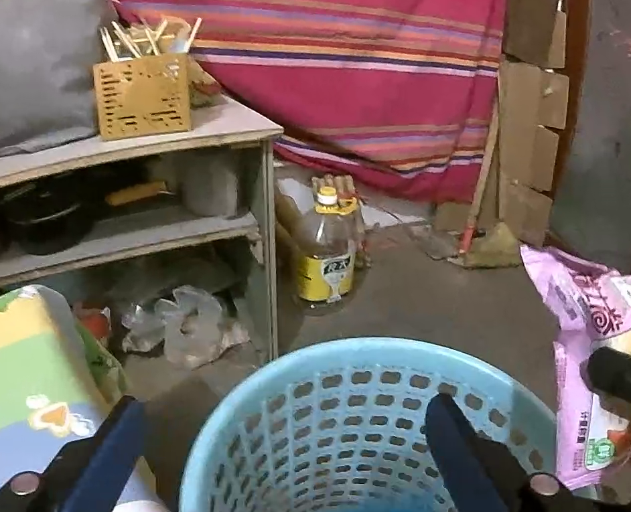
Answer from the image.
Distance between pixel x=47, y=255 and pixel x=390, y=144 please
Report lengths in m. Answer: ~0.977 metres
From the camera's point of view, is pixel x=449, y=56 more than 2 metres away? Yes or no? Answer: no
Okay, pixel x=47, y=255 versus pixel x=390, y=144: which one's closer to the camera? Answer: I'd say pixel x=47, y=255.
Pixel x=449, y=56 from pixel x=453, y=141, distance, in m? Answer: roughly 0.301 metres
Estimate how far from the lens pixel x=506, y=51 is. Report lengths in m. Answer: That's 1.308 metres.
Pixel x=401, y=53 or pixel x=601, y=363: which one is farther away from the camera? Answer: Looks like pixel x=401, y=53.
